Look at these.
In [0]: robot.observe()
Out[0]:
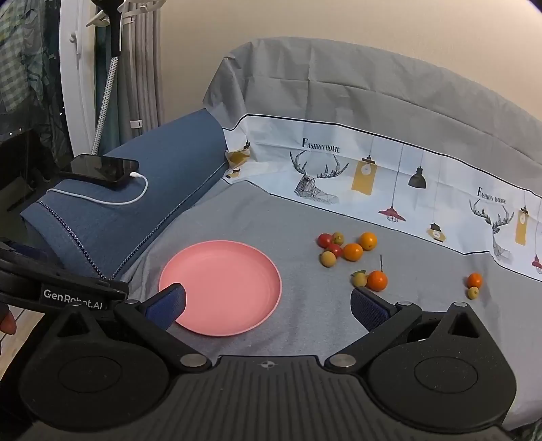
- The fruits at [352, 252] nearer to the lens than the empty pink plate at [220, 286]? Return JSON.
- {"answer": false}
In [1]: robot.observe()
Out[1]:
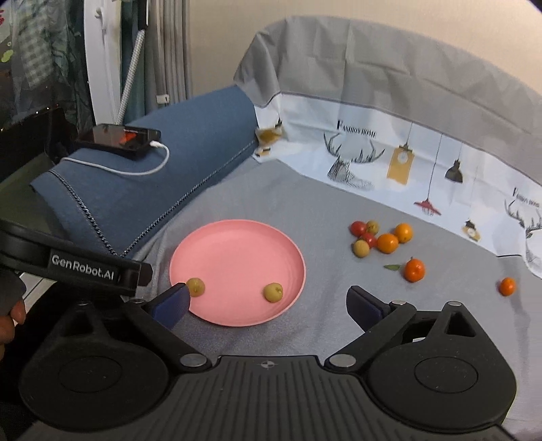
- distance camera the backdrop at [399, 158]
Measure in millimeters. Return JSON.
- {"answer_mm": 619}
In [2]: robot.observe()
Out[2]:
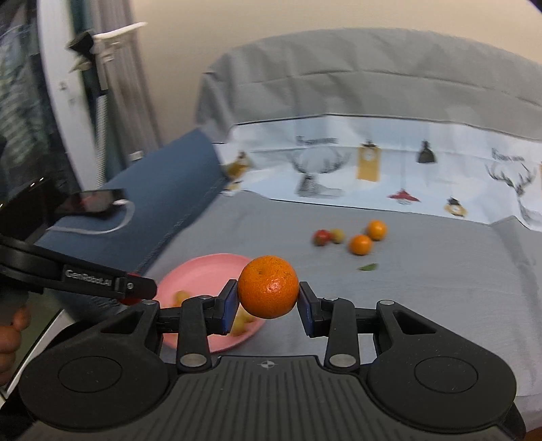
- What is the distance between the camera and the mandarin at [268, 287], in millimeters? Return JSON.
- {"answer_mm": 123}
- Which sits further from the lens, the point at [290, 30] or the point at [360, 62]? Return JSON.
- {"answer": "point at [290, 30]"}
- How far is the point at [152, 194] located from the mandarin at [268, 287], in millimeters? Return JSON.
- {"answer_mm": 436}
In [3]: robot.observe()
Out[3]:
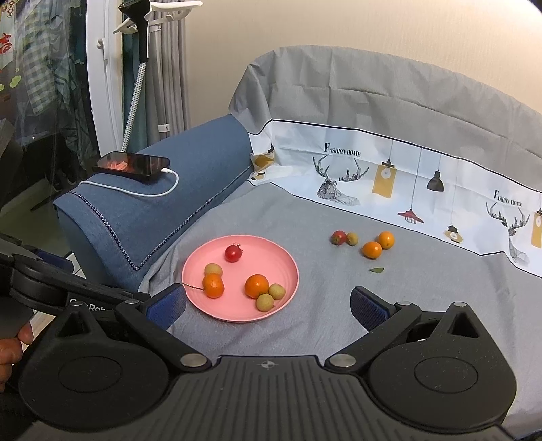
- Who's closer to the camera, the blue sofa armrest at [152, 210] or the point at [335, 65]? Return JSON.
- {"answer": "blue sofa armrest at [152, 210]"}
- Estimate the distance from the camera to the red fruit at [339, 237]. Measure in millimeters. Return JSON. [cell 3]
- {"answer_mm": 527}
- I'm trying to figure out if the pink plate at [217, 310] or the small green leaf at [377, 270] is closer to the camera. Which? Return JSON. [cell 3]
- {"answer": "pink plate"}
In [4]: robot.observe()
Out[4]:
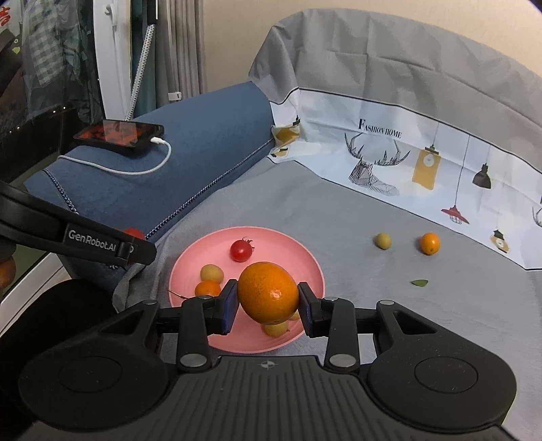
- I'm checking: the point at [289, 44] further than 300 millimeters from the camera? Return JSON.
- {"answer": true}
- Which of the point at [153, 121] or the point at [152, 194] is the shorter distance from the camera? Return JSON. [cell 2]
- {"answer": "point at [152, 194]"}
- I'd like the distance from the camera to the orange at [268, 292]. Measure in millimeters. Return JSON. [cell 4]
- {"answer_mm": 123}
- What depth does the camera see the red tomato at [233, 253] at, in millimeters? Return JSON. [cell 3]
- {"answer_mm": 461}
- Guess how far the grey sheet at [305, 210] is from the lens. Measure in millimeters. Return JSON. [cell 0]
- {"answer_mm": 620}
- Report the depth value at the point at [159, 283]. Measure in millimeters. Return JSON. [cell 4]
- {"answer_mm": 302}
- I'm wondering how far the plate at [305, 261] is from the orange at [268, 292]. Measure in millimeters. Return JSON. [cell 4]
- {"answer_mm": 233}
